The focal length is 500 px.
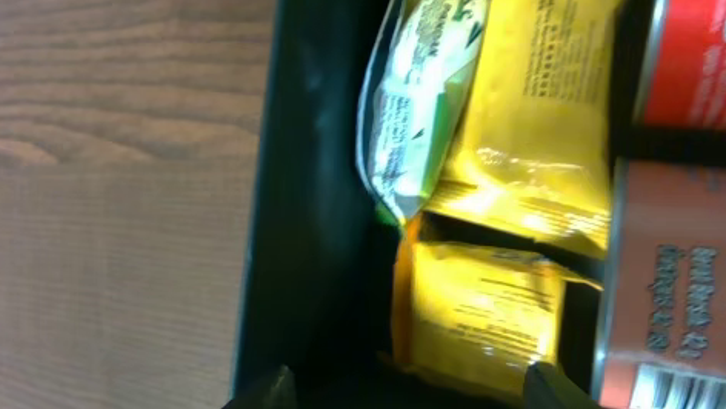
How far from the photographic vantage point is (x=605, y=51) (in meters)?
0.14

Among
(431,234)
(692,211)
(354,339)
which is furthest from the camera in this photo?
(354,339)

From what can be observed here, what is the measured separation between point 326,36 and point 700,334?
0.12 m

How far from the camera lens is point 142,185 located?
0.27 metres

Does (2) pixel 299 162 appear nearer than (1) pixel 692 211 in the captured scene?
No

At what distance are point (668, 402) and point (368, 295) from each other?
112mm

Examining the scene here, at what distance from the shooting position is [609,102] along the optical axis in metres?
0.14

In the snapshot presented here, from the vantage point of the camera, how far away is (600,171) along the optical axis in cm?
14.3

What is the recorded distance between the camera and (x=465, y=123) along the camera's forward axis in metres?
0.16

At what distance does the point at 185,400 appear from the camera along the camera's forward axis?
25.3 cm

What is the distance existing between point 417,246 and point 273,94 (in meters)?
0.07

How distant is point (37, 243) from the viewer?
30.6cm

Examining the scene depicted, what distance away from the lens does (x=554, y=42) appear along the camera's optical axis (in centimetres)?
14.4

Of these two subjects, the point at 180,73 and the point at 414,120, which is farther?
the point at 180,73

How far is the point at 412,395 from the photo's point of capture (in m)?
0.16

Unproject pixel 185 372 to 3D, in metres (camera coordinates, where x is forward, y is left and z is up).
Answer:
(0.253, 0.088, -0.084)

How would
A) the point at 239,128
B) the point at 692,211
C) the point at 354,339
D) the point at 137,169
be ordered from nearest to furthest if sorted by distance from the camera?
1. the point at 692,211
2. the point at 354,339
3. the point at 239,128
4. the point at 137,169

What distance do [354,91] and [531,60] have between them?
56mm

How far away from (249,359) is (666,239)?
4.29 inches

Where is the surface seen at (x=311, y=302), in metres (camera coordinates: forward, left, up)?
(0.162, 0.016, -0.032)

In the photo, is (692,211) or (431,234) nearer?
(692,211)

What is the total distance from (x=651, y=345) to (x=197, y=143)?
214mm

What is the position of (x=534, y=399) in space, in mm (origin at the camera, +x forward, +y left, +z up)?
(85, -31, -35)
